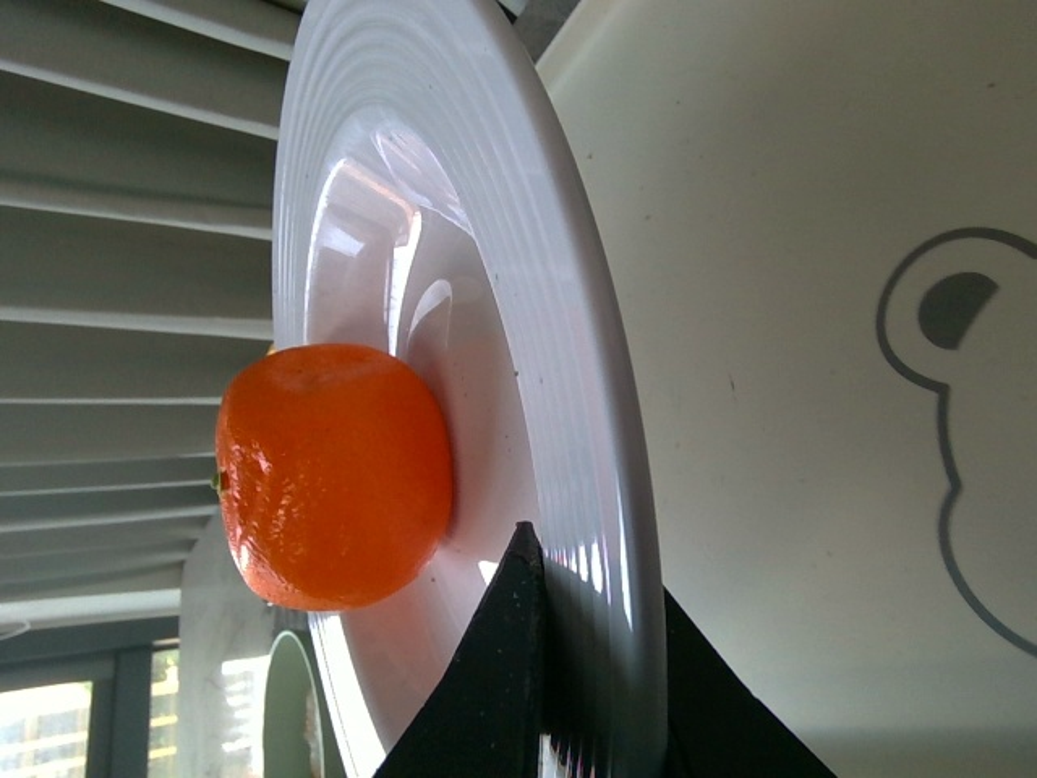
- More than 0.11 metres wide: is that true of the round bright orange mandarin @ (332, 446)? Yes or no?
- No.
